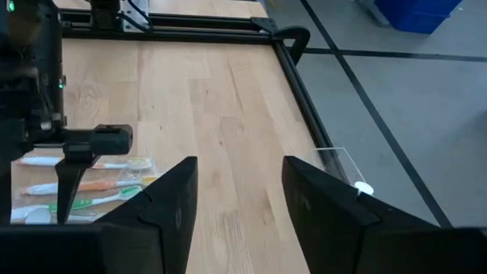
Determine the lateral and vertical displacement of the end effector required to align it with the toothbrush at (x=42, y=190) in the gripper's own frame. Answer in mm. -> 233mm to the left, then 158mm down
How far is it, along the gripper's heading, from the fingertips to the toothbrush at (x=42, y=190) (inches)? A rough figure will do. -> 8in
